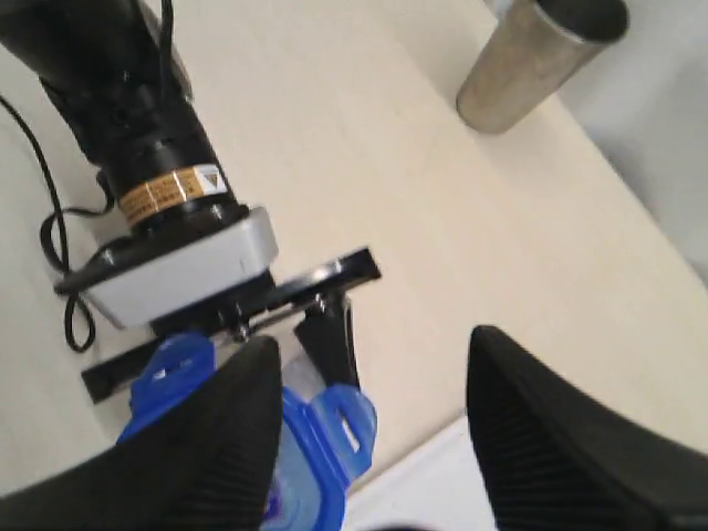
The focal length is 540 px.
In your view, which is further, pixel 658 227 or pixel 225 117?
pixel 658 227

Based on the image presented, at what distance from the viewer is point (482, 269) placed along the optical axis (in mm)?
471

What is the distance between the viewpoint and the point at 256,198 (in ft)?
1.42

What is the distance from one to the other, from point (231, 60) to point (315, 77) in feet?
0.25

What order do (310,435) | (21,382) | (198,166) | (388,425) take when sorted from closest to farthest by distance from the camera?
(310,435) → (198,166) → (21,382) → (388,425)

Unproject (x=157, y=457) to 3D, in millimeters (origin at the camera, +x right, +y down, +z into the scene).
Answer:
(-24, 27, 68)

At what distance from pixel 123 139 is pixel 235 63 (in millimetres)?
262

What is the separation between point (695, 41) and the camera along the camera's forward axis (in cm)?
46.4

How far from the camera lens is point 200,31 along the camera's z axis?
48.4 cm

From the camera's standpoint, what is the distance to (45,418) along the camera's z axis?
1.099ft

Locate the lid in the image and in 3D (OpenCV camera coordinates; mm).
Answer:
(328, 443), at (-10, 78, 212)

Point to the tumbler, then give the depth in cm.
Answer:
(541, 55), 42.8 cm

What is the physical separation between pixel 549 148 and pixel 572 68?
12.9cm

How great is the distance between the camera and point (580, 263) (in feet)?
1.66

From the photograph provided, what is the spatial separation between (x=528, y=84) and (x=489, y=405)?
1.351 feet

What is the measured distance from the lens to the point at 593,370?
0.47 meters

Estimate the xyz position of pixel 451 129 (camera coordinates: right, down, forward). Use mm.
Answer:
(95, -109, 524)

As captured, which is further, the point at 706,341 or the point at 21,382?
the point at 706,341

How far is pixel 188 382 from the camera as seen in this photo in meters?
0.20
